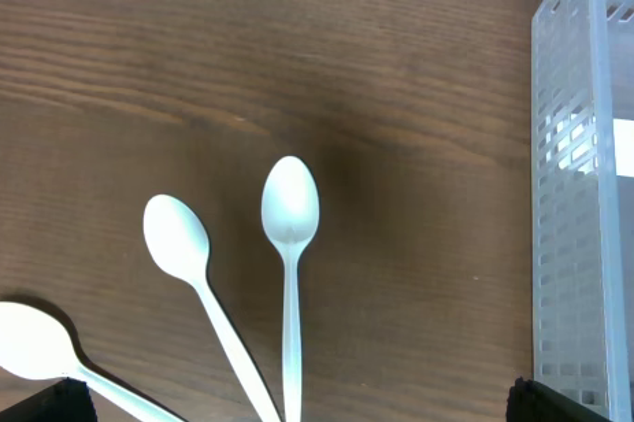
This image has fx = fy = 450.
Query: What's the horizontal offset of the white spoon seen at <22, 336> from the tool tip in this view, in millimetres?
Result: 164 to the left
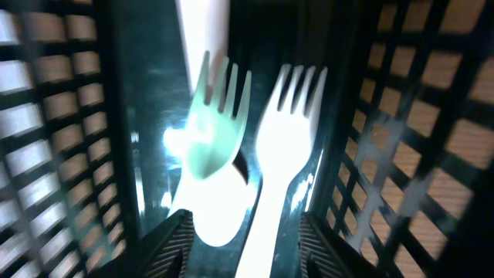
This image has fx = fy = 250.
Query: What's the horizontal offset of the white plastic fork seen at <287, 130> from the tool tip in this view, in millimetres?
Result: 19 to the right
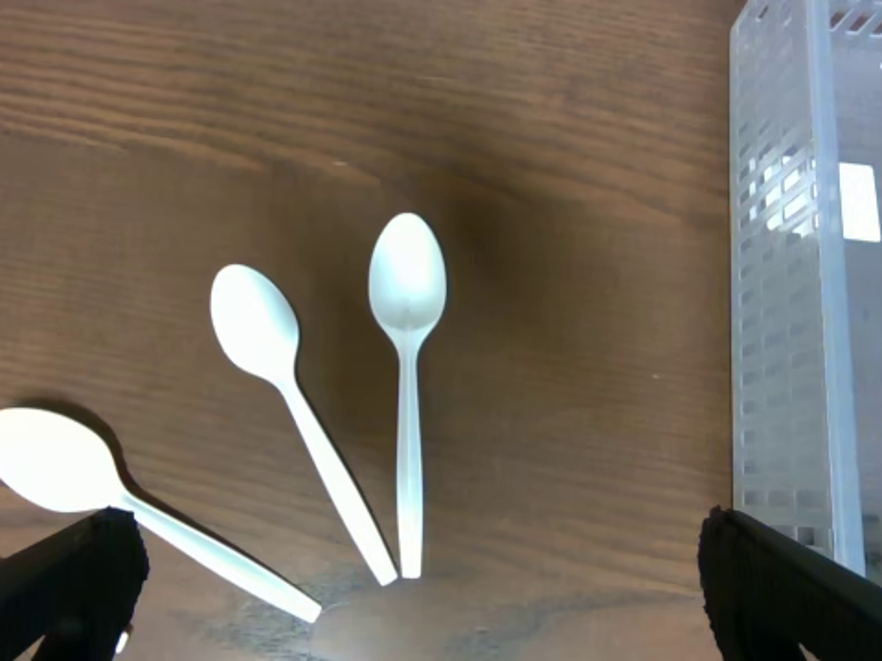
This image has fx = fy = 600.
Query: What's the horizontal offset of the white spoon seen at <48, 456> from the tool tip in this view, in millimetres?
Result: 164 to the left
